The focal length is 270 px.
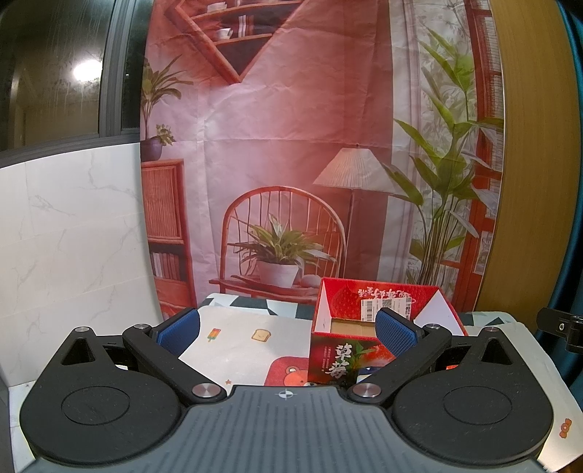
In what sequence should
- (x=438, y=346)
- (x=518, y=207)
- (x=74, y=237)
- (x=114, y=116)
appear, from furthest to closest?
(x=114, y=116) → (x=74, y=237) → (x=518, y=207) → (x=438, y=346)

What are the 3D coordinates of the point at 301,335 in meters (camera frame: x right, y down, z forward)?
(0.037, 0.221, 0.643)

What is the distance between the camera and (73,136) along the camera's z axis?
86.5 centimetres

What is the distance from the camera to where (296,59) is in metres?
0.671

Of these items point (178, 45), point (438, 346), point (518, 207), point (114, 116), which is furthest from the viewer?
point (114, 116)

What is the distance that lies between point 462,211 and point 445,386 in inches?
33.43

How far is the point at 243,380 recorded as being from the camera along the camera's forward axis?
49.1 cm

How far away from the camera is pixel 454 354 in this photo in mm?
79

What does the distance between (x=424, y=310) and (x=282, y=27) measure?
0.914 meters

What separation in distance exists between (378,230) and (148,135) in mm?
857

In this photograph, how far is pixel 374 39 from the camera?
23.68 inches

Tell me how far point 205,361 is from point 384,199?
2.136ft

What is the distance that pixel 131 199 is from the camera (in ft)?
3.413

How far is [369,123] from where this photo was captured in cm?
69.9

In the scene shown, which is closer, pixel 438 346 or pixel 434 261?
pixel 438 346

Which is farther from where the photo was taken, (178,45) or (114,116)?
(114,116)

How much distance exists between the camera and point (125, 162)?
97.6 cm

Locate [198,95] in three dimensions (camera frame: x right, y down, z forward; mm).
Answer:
(-287, -496, 760)

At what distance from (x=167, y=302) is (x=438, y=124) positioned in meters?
1.192

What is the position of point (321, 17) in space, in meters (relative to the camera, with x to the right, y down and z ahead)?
(0.107, -0.693, 0.601)

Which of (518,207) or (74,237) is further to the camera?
(74,237)

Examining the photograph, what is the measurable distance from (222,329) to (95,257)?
757 mm

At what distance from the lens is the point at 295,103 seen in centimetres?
72.2
